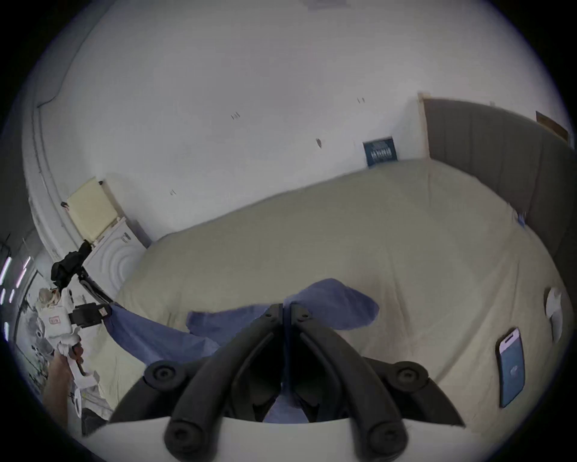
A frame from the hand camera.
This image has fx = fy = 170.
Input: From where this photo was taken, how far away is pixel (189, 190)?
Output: 0.956 m
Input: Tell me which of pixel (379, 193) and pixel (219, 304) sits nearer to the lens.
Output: Pixel (219, 304)
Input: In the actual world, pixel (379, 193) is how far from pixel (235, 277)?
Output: 0.570 m
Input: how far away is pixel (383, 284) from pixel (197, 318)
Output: 0.474 m
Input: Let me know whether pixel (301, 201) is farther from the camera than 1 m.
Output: No
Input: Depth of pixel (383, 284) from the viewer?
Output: 0.305 m
